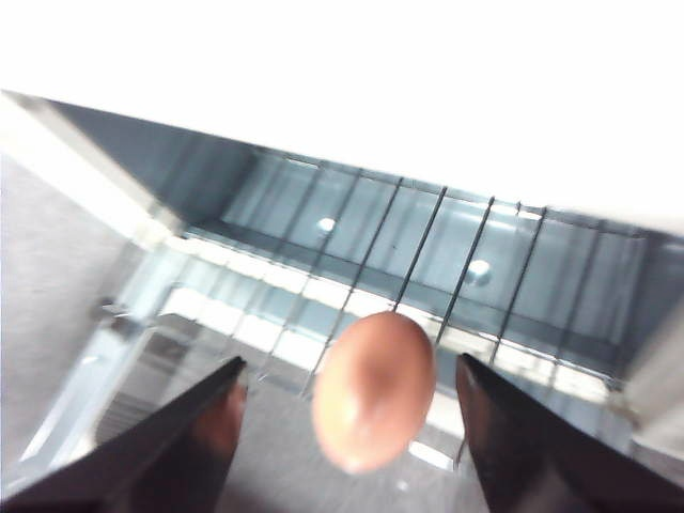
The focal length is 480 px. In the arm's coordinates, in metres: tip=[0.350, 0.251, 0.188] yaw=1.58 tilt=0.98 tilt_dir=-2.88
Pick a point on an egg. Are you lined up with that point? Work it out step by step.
Egg: pixel (373, 389)
Where the gripper would land, going straight down: (398, 414)
Offset right in the image ≈ -0.006 m
Offset up in the image ≈ 0.007 m
Image right, in the arm's axes = (cos(yaw), sin(yaw)) = (cos(1.58), sin(1.58)) = (-0.009, 1.000)
Image up, in the arm's axes = (-sin(yaw), cos(yaw)) = (-1.000, -0.009)
Move = offset right · image right + offset up · image up = -0.006 · (-0.009, 1.000) + 0.007 · (-1.000, -0.009) = (-0.007, -0.006) m
New position = tip + move = (0.350, 0.251) + (-0.007, -0.006) = (0.343, 0.245) m
Distance to move = √((-0.007)² + (-0.006)²) = 0.009 m
Lined up (within 0.02 m)? 0.009 < 0.02, so yes
